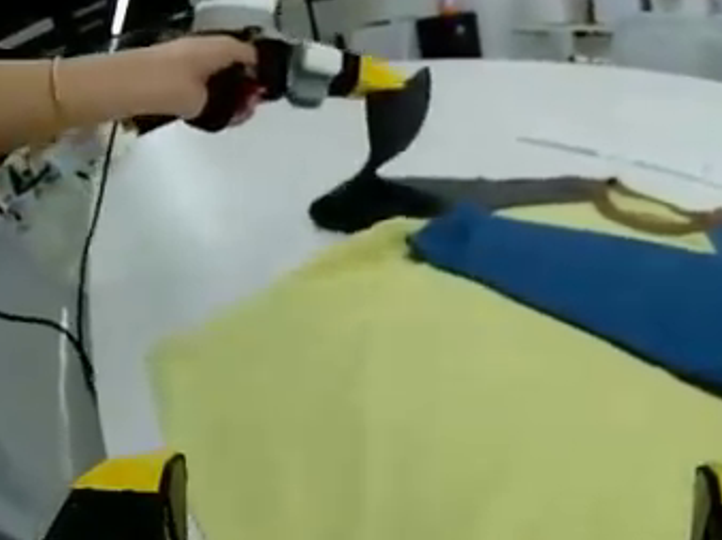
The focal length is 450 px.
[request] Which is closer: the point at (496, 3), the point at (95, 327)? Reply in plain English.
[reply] In the comparison between the point at (496, 3) and the point at (95, 327), the closer to the camera is the point at (95, 327).
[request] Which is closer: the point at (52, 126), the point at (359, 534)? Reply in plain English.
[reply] In the comparison between the point at (52, 126) and the point at (359, 534), the closer to the camera is the point at (359, 534).
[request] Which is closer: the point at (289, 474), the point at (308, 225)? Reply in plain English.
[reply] In the comparison between the point at (289, 474) and the point at (308, 225), the closer to the camera is the point at (289, 474).
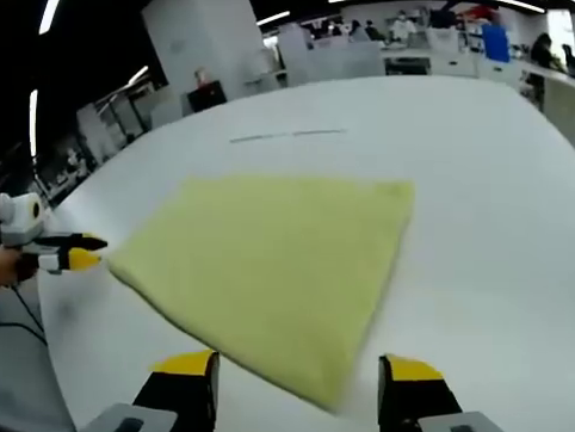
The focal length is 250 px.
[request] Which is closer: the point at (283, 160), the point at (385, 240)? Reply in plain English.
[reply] In the comparison between the point at (283, 160) and the point at (385, 240), the closer to the camera is the point at (385, 240).
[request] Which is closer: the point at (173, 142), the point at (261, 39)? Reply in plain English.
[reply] In the comparison between the point at (173, 142) and the point at (261, 39), the closer to the camera is the point at (173, 142).
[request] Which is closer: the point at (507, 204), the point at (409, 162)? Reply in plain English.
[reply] In the comparison between the point at (507, 204) and the point at (409, 162), the closer to the camera is the point at (507, 204).
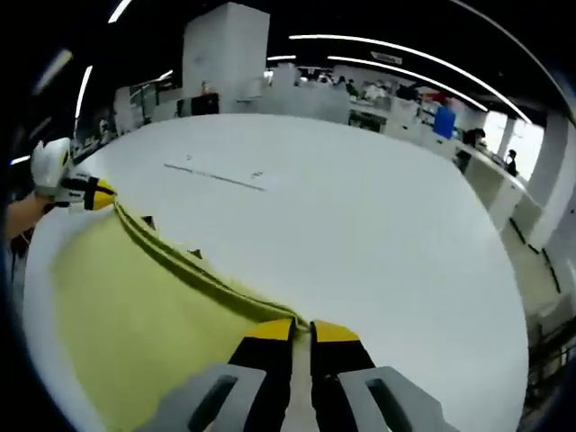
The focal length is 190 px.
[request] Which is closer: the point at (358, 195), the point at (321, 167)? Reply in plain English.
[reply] In the comparison between the point at (358, 195) and the point at (321, 167), the closer to the camera is the point at (358, 195).
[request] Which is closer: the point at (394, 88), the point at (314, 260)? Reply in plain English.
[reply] In the comparison between the point at (394, 88) and the point at (314, 260), the closer to the camera is the point at (314, 260).
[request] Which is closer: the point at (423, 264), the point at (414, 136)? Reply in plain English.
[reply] In the comparison between the point at (423, 264) and the point at (414, 136), the closer to the camera is the point at (423, 264).
